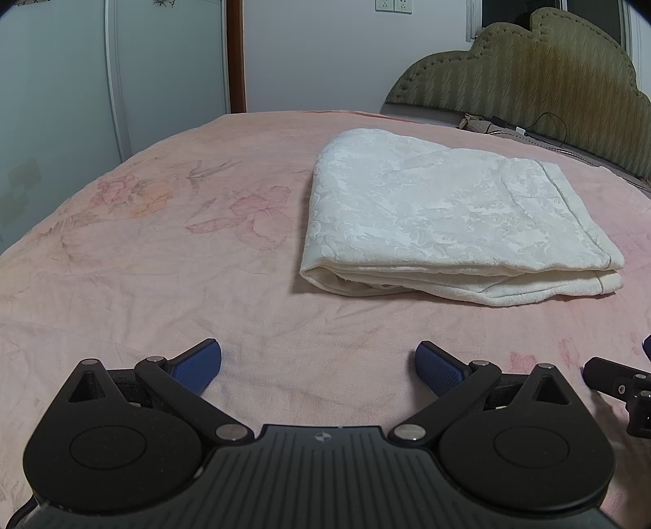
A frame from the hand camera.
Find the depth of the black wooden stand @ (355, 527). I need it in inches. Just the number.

no black wooden stand in view

